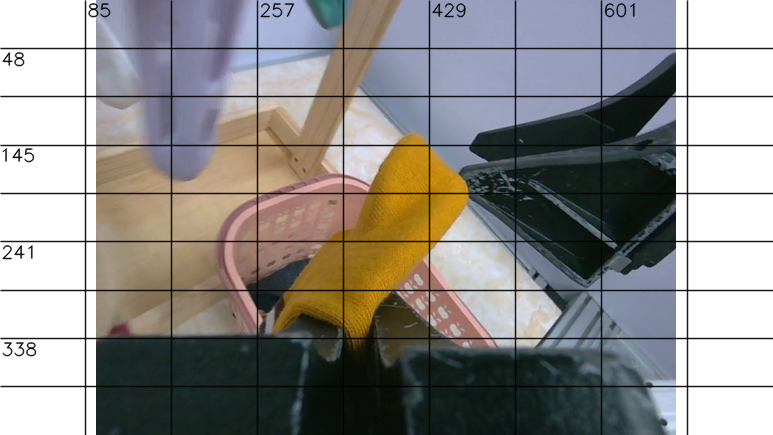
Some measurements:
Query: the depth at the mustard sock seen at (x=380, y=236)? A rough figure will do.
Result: Roughly 12 centimeters.
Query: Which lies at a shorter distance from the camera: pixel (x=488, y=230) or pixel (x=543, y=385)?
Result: Pixel (x=543, y=385).
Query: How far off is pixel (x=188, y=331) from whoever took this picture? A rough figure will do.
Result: Roughly 45 centimeters.
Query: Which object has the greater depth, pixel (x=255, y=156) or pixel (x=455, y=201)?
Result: Pixel (x=255, y=156).
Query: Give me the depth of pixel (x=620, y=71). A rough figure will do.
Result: Roughly 58 centimeters.
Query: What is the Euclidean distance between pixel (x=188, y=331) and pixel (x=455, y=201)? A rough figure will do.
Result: Roughly 43 centimeters.
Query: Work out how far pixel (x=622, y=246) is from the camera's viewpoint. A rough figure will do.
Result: Roughly 18 centimeters.
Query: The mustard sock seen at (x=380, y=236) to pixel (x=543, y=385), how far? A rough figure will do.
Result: Roughly 9 centimeters.
